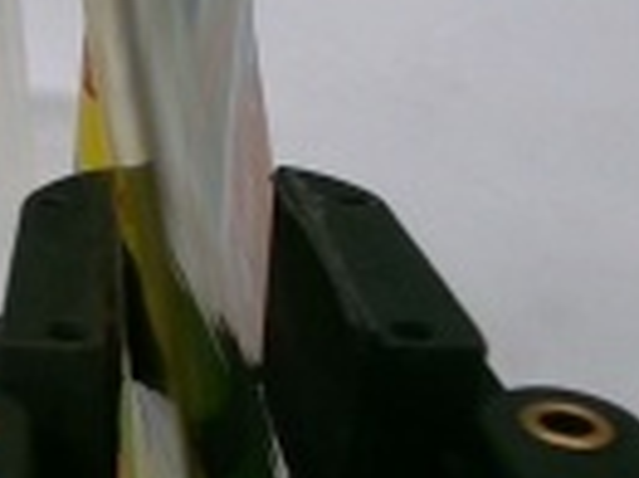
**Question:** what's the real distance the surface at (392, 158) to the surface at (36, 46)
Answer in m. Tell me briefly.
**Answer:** It's about 0.137 m.

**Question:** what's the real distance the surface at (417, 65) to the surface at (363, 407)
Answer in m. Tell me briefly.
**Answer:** It's about 0.282 m.

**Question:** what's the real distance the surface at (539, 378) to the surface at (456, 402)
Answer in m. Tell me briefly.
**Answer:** It's about 0.180 m.

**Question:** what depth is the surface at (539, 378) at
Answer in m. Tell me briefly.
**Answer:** Around 0.253 m.

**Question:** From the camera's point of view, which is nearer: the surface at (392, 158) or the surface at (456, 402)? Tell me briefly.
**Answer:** The surface at (456, 402) is closer.

